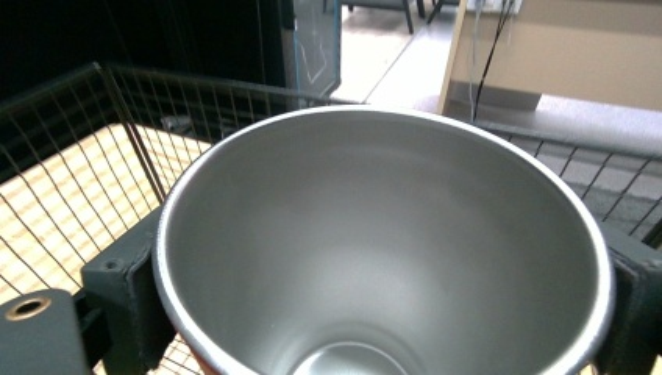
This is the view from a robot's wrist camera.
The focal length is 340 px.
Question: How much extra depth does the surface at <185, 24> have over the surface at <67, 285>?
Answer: 91.5 centimeters.

